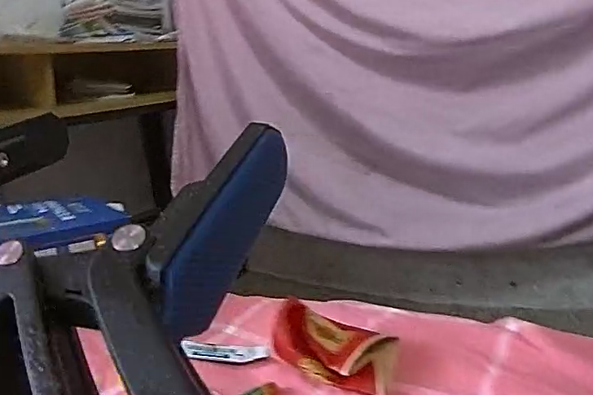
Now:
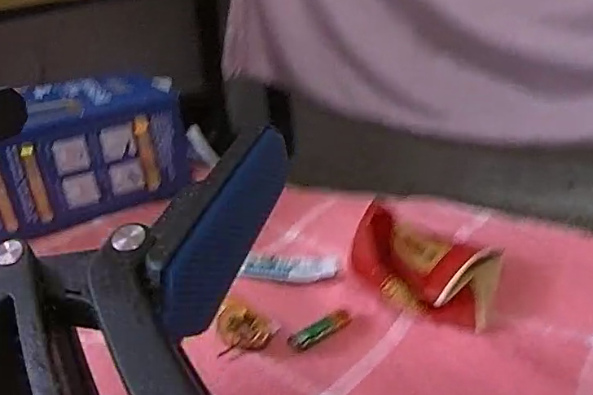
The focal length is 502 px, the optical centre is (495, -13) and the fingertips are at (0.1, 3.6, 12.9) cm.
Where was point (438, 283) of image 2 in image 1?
[342, 360]
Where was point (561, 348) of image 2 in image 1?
out of view
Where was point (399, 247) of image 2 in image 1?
[312, 333]
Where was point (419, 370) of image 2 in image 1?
out of view
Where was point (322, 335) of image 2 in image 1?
out of view
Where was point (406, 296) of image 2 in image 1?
[319, 371]
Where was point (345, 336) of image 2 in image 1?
out of view
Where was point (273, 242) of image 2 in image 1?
[215, 335]
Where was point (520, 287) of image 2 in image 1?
[416, 363]
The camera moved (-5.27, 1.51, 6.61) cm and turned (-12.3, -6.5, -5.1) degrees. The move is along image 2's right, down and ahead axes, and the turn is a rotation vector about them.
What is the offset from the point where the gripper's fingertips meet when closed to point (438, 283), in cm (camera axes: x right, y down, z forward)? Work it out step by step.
In image 1: (342, 360)
Lens distortion: too large to triangulate
Estimated depth ≈ 22.4 cm
Right of the camera ≈ -2.9 cm
Down from the camera ≈ 15.2 cm
Offset = (right, down, depth) − fingertips = (-2.9, 15.2, 22.4) − (0.1, 3.6, 12.9) = (-3.0, 11.6, 9.5) cm
Between the fingers? no
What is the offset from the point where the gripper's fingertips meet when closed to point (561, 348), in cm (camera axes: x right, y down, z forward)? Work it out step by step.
In image 1: out of view, so can't triangulate
Estimated depth ≈ 20.0 cm
Right of the camera ≈ 3.3 cm
Down from the camera ≈ 18.0 cm
Offset = (right, down, depth) − fingertips = (3.3, 18.0, 20.0) − (0.1, 3.6, 12.9) = (3.2, 14.4, 7.1) cm
Between the fingers? no
